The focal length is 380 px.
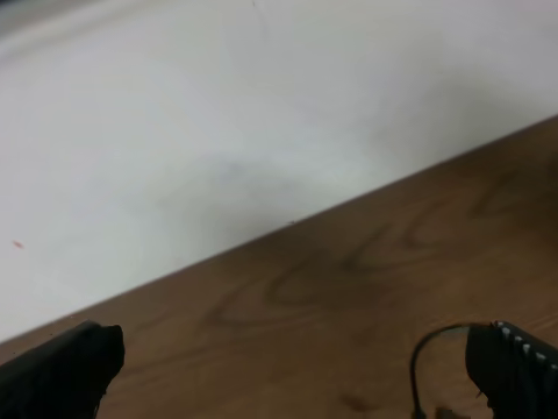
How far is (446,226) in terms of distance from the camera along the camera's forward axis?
519 mm

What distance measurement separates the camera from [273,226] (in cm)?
58.5

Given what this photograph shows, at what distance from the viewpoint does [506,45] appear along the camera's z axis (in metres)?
0.461

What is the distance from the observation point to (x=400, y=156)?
1.810ft

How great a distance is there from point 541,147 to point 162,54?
1.809 feet

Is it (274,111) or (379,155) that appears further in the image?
(379,155)

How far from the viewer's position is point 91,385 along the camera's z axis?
0.086 metres

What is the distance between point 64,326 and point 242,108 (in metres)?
0.437

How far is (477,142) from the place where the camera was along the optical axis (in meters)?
0.578

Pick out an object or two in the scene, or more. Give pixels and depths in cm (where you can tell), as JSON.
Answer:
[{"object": "white wall", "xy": [212, 128], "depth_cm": 43.0}, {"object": "thin black cable", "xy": [413, 362]}]

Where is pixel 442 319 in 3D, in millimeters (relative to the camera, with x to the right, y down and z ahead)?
(198, 133, 446)

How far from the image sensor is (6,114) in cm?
35.9

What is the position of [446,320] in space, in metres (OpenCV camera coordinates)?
(0.203, 0.134, 0.444)

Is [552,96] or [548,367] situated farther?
[552,96]

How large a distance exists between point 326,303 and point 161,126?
0.979ft

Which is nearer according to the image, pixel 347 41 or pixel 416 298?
pixel 347 41

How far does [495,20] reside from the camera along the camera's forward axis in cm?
43.0

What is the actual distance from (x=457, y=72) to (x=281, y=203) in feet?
0.949
